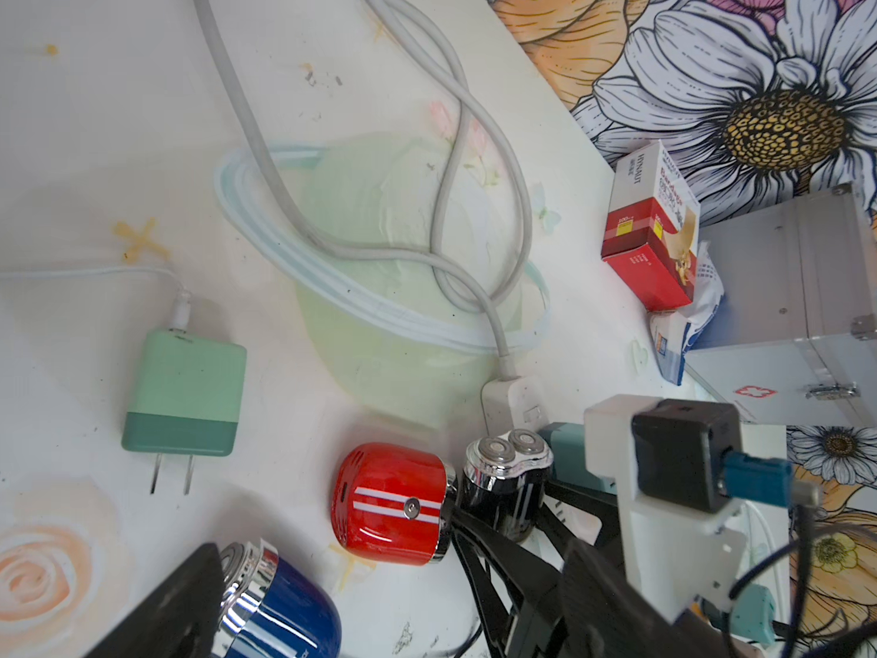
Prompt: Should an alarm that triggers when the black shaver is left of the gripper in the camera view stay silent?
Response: Yes

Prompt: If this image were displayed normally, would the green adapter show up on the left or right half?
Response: Left

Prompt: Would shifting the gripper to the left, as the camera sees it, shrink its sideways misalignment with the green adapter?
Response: Yes

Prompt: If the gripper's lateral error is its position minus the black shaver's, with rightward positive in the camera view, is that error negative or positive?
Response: Negative

